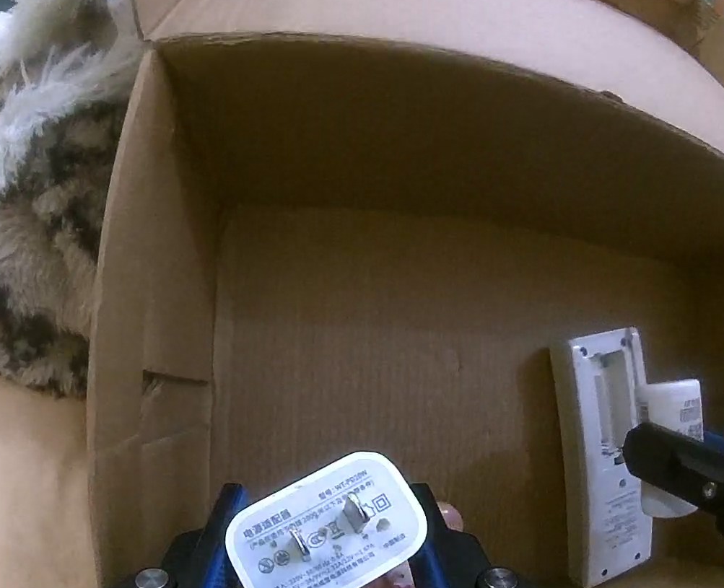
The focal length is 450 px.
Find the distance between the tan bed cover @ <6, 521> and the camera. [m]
0.144
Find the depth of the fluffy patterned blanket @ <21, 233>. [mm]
147
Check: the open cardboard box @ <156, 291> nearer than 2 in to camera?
No.
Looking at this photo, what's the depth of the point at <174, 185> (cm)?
11.8
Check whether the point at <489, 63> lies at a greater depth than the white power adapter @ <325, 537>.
Yes.
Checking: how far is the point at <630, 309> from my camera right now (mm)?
209
